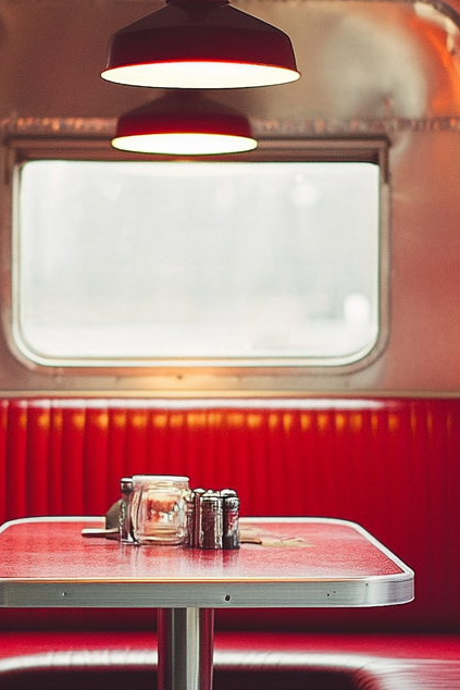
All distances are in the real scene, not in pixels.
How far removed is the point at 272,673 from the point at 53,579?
5.10 feet

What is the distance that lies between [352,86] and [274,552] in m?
2.34

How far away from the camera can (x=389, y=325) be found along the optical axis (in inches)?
203

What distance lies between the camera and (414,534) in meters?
4.83

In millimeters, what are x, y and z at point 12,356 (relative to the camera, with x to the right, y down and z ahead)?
(-760, 40, 5113)

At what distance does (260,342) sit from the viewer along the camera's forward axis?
5196mm

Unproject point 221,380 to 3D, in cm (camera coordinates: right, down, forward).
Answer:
(-3, 12, 514)

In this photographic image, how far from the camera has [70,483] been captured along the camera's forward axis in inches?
190

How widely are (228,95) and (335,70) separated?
1.28ft

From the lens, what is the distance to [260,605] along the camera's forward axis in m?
2.90

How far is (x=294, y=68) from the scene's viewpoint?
3226 millimetres

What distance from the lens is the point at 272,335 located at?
17.1 feet

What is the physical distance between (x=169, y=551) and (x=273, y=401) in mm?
1699

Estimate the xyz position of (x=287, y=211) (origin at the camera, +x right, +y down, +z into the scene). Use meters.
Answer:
(0.20, -0.47, 5.20)

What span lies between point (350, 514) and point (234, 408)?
514 millimetres

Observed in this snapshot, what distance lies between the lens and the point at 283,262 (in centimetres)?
520

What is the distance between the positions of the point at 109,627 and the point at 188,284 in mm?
1224

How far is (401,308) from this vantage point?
5.16m
